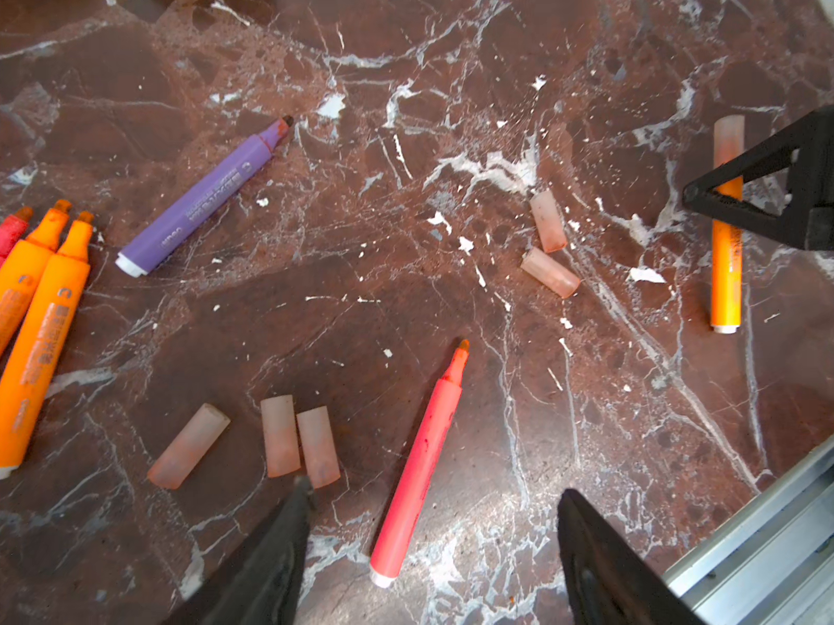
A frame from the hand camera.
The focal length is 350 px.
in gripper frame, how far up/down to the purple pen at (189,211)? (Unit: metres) Up 0.047 m
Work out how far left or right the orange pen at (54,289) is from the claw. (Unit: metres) Left 0.184 m
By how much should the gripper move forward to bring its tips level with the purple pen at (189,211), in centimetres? 13.4 cm
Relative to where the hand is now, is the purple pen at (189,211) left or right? Left
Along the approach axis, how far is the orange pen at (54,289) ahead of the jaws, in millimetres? 100 mm
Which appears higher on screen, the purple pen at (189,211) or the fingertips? The purple pen at (189,211)
